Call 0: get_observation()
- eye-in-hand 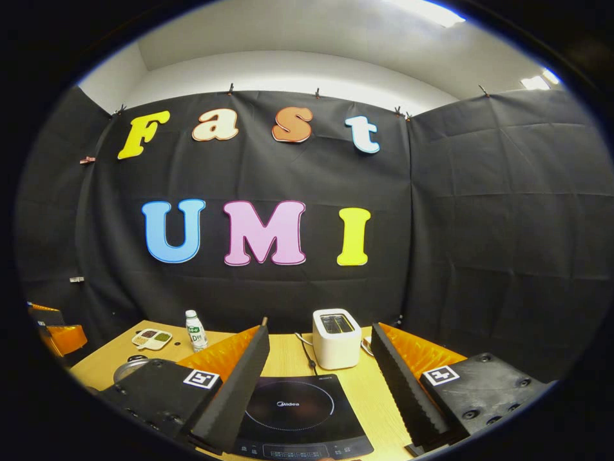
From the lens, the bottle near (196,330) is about 54 centimeters away.
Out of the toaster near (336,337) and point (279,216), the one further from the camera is point (279,216).
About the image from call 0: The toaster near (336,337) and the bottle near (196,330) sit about 46 centimeters from each other.
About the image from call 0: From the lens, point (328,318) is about 61 centimeters away.
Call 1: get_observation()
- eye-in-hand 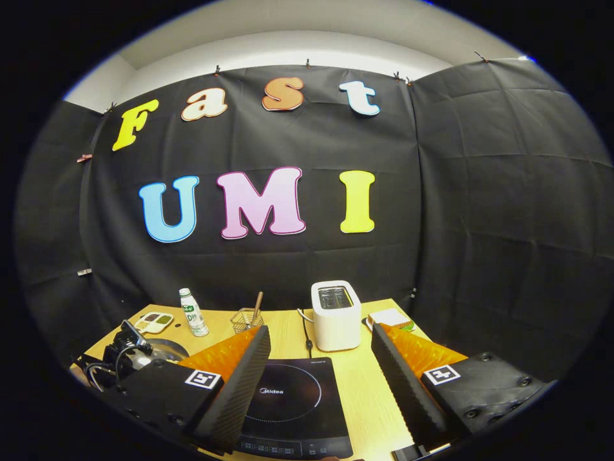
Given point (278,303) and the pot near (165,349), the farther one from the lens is point (278,303).
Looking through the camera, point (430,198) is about 89 centimeters away.
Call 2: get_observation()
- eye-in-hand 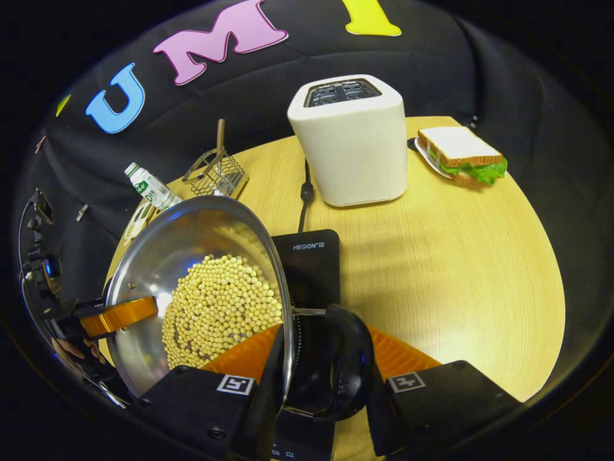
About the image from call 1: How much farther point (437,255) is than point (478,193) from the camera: 22 centimeters.
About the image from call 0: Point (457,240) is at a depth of 79 centimeters.
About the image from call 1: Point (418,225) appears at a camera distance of 95 centimeters.
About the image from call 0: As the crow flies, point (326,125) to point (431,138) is 65 centimeters.
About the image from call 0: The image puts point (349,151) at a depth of 103 centimeters.
